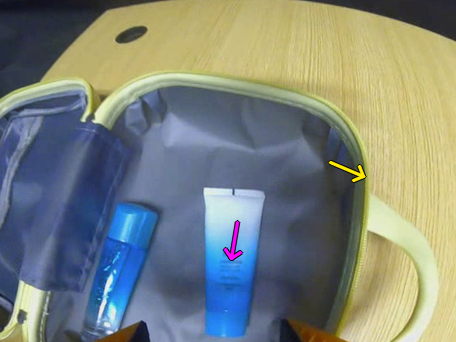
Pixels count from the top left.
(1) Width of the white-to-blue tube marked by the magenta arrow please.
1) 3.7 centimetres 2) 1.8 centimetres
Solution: 1
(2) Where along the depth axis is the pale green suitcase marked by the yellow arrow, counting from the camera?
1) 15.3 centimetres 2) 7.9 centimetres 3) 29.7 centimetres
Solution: 1
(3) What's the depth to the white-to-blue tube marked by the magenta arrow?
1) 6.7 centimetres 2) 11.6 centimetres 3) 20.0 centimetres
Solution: 3
